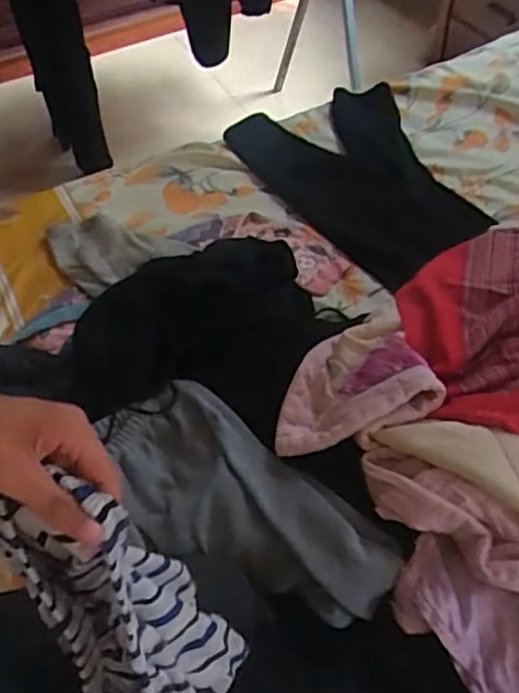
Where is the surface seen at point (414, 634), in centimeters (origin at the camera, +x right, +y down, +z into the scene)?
(17.0, 31.6, 71.9)

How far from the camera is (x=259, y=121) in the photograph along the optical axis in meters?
1.437

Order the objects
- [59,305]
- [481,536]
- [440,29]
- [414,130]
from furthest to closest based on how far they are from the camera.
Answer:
[440,29]
[414,130]
[59,305]
[481,536]

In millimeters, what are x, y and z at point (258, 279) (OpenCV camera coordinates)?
(-2, -101, 982)

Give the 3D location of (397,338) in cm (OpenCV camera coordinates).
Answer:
(18.0, -1.0, 85.3)

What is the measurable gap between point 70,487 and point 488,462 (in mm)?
519

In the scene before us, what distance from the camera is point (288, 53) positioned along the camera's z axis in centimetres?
259.4

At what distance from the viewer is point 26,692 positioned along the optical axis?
1.534ft

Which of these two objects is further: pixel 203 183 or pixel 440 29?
pixel 440 29

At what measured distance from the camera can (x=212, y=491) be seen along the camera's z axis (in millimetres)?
808

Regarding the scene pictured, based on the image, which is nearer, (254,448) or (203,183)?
(254,448)

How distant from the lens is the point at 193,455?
872 millimetres

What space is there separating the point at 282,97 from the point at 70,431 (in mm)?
2562

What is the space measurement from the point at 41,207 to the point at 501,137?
0.954 meters

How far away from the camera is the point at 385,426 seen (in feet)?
2.614

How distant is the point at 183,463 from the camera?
2.775 ft

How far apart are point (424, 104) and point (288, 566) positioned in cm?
112.8

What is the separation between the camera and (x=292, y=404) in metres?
0.885

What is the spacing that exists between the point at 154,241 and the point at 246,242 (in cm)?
16.7

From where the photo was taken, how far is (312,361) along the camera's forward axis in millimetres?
914

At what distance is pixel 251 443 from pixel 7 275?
1.953ft

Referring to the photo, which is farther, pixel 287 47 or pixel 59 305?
pixel 287 47

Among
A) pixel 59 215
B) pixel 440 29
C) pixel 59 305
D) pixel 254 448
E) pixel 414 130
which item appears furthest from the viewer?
pixel 440 29
